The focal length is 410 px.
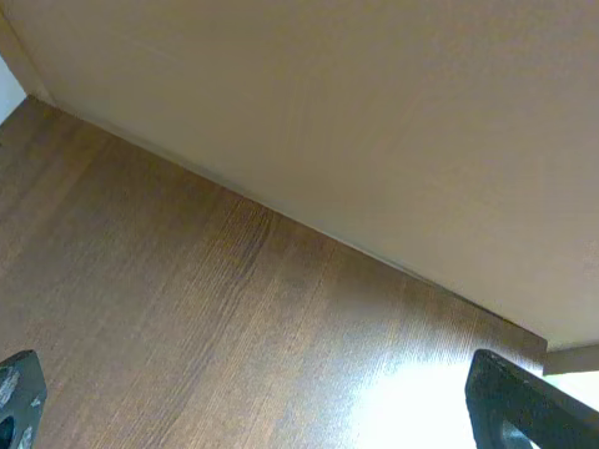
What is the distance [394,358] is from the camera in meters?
0.51

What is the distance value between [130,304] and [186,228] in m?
0.12

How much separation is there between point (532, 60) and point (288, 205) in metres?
0.32

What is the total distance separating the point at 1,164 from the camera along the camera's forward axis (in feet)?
1.69

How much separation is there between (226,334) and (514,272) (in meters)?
0.33

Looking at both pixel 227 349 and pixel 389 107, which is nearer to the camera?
pixel 389 107

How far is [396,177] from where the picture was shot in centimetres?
39.3

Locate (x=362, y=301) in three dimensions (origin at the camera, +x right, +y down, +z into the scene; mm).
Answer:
(79, 98, 529)

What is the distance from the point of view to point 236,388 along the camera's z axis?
18.18 inches

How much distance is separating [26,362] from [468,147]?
0.32m

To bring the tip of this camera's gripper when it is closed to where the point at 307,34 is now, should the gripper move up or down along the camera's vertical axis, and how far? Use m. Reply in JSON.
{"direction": "up", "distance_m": 0.173}

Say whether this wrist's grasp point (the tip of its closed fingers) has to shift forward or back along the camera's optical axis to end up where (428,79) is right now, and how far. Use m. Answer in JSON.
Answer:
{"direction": "forward", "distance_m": 0.194}

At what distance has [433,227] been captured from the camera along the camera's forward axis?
1.443ft

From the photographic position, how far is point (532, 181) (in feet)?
1.09

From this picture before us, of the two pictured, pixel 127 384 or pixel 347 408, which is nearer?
pixel 127 384

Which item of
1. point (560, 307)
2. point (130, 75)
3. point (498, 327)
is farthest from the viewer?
point (498, 327)

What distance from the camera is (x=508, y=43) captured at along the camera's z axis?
24.7cm

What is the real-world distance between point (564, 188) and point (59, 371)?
521mm

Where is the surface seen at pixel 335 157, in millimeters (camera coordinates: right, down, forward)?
(34, -66, 407)

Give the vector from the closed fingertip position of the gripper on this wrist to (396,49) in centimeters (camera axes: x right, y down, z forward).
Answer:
(7.4, -15.2, 18.4)

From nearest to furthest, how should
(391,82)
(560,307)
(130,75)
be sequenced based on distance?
(391,82) → (130,75) → (560,307)

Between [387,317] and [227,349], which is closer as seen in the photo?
[227,349]

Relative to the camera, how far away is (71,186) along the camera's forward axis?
0.52 meters

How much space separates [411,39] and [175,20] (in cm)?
19.5

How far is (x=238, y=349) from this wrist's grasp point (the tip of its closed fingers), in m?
0.41

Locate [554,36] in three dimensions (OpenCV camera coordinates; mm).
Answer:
(140, -104, 236)

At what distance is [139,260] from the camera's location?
498 millimetres
